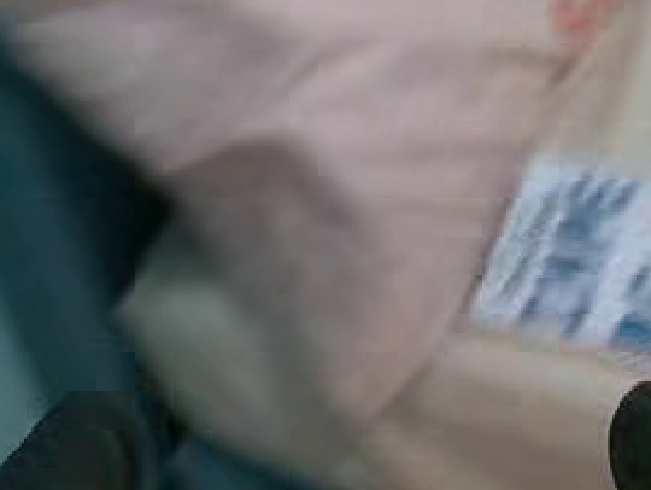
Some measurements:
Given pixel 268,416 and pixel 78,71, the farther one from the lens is pixel 268,416.
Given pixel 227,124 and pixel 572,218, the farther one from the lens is pixel 572,218.
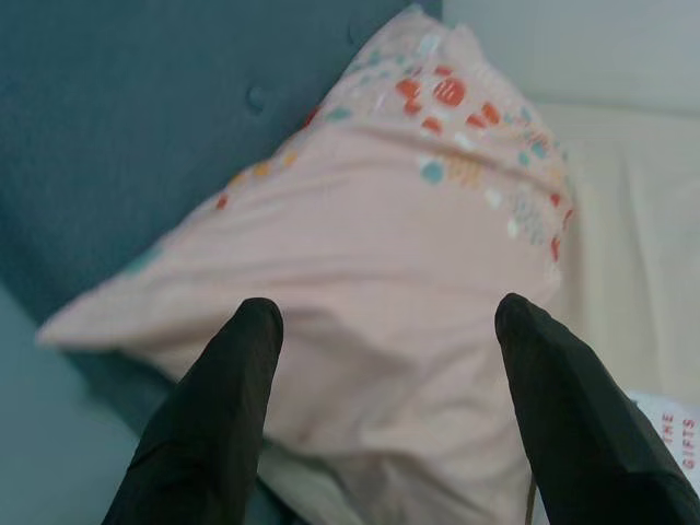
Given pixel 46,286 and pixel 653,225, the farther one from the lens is pixel 653,225.
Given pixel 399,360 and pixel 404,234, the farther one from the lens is pixel 404,234.
